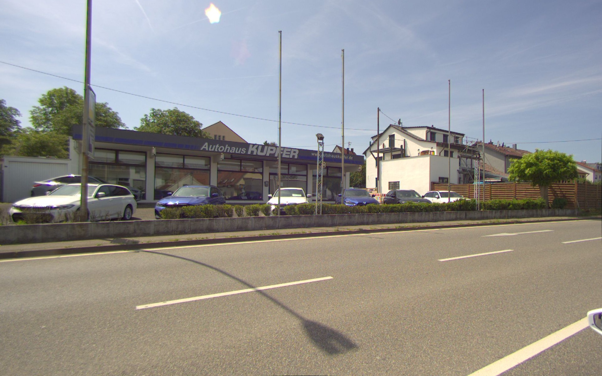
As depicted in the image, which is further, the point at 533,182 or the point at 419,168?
the point at 419,168

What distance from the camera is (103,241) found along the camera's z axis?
733 cm

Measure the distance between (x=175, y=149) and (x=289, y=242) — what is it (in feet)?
47.3

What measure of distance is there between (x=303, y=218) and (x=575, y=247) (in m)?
8.03

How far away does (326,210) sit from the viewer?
12.4 metres

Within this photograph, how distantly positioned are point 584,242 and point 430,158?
22906 mm

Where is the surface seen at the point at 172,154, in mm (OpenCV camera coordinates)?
(-8739, -2320, 20670)

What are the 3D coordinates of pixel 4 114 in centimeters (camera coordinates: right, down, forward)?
(-3281, -796, 3391)

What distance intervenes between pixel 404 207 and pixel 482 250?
21.9ft

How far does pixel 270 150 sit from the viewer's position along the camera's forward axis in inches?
836

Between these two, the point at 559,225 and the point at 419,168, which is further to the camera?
the point at 419,168

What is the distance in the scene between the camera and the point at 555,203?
20811mm

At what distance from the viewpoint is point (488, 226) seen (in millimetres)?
12931

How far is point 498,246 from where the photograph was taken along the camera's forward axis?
837 cm

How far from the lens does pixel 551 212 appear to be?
20.2 m

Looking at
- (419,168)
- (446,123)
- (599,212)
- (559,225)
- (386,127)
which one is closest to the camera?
(559,225)

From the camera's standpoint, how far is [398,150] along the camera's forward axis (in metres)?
40.0

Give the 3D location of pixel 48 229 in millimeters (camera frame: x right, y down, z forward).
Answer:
(-6417, 946, 7761)

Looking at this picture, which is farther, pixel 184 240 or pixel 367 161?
pixel 367 161

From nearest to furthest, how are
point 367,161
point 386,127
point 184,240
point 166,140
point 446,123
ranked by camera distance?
1. point 184,240
2. point 446,123
3. point 166,140
4. point 386,127
5. point 367,161

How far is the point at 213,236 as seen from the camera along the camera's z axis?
8.50 meters

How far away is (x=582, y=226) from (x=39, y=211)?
775 inches

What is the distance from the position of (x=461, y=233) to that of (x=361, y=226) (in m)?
3.35
